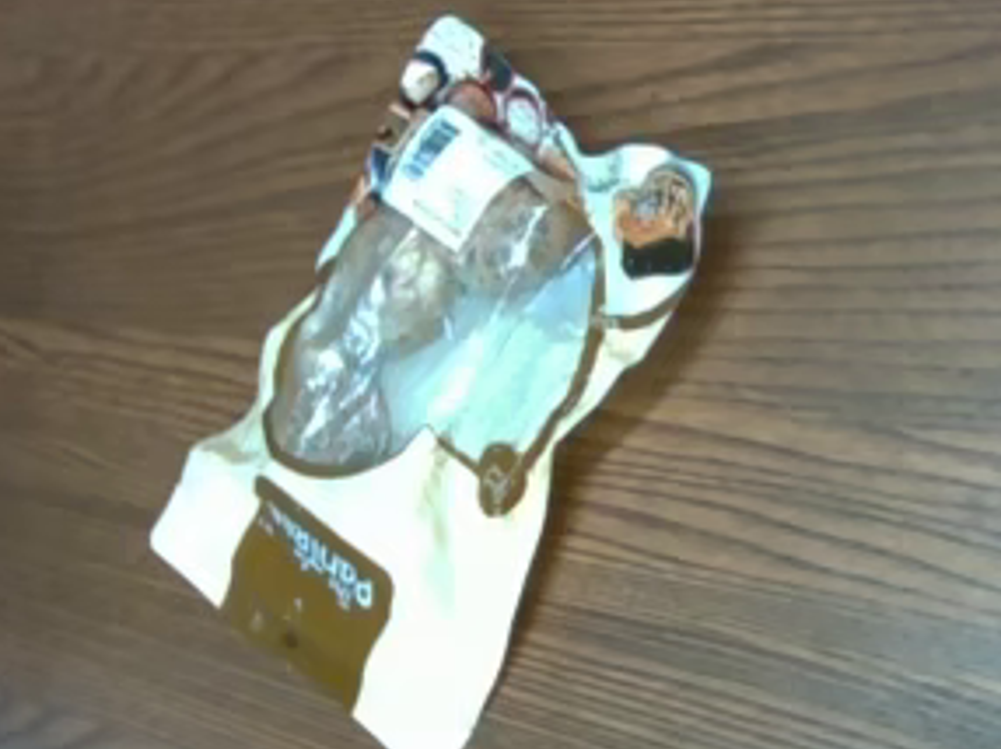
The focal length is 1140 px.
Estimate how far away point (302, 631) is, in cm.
41.3
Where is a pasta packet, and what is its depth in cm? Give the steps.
Pixel: (355, 509)
Opposite edges: (291, 663), (577, 149)
Size in the image = sqrt((577 - 291)^2 + (663 - 149)^2) = 588 px
Physical size: about 21.0 cm
Depth = focal length * physical size / size in the image = 1140 * 21.0 / 588 = 40.7 cm
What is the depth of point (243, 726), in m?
0.43
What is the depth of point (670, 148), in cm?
38.2
